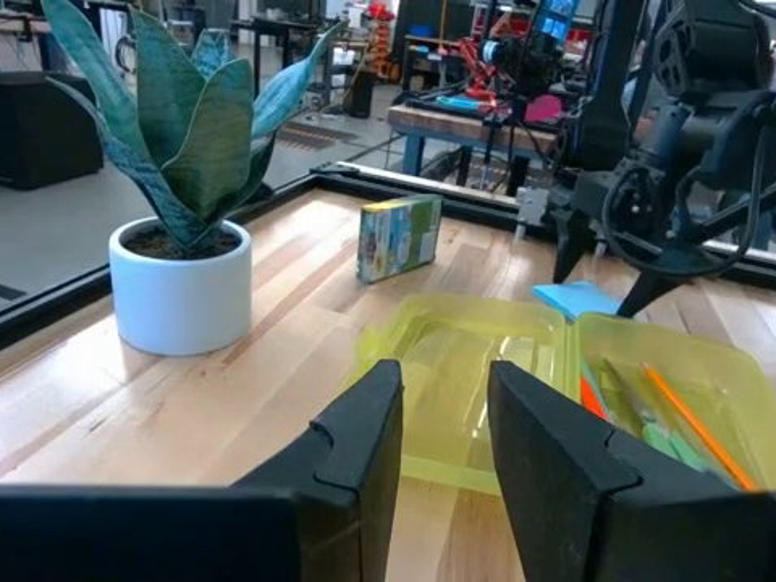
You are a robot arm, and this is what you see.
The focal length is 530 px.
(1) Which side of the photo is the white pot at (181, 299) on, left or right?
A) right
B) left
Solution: B
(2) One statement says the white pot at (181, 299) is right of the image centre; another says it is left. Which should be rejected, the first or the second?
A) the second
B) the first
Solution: B
